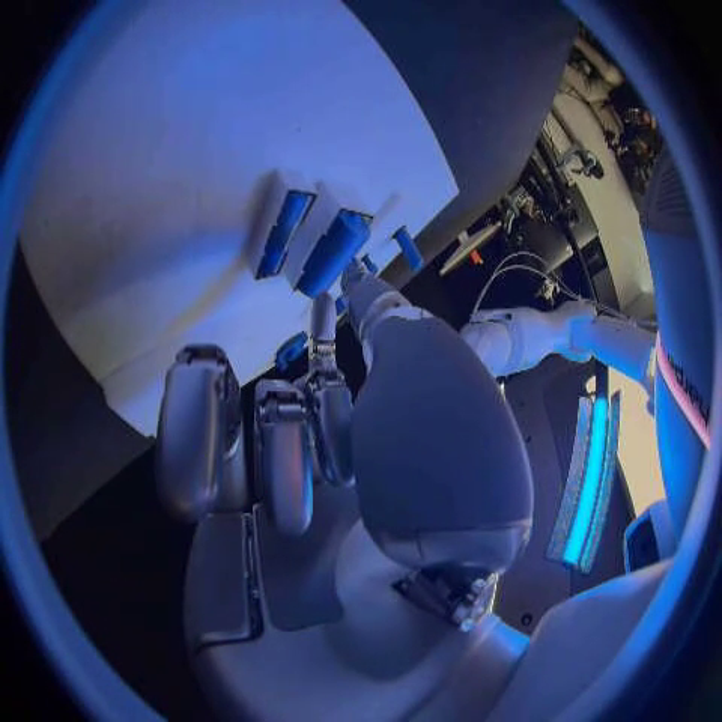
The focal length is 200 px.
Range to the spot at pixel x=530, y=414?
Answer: The spot at pixel x=530, y=414 sits about 1885 millimetres away.
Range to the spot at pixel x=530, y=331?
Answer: The spot at pixel x=530, y=331 sits about 317 millimetres away.
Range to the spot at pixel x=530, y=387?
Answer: The spot at pixel x=530, y=387 sits about 2075 millimetres away.
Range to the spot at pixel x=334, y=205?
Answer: The spot at pixel x=334, y=205 sits about 99 millimetres away.
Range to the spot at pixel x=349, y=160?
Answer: The spot at pixel x=349, y=160 sits about 95 millimetres away.
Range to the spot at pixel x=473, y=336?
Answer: The spot at pixel x=473, y=336 sits about 311 millimetres away.
